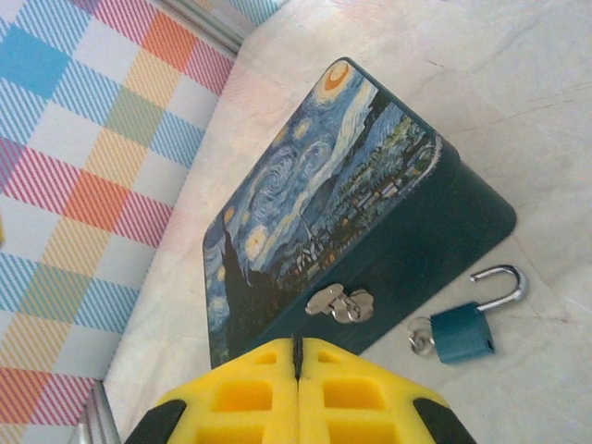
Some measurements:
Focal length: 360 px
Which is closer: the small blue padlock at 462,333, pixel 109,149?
the small blue padlock at 462,333
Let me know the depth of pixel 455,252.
177 mm
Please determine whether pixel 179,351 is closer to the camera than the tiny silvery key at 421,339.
no
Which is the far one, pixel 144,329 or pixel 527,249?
pixel 144,329
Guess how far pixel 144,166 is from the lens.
699 mm
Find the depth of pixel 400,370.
199 mm
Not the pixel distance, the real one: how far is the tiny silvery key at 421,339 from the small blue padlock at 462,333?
31 mm
